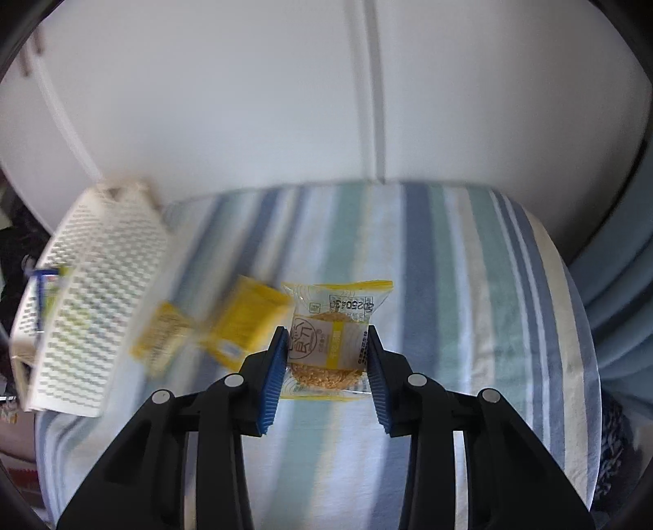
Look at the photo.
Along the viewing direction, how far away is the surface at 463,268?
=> 8.1 in, roughly.
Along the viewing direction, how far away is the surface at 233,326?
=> 7.6 in, roughly.
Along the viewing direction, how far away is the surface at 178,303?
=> 9.0 in, roughly.
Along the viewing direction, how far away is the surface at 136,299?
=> 8.6 in, roughly.
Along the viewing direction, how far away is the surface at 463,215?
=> 9.4 in, roughly.
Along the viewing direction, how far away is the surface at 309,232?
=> 9.9 in, roughly.
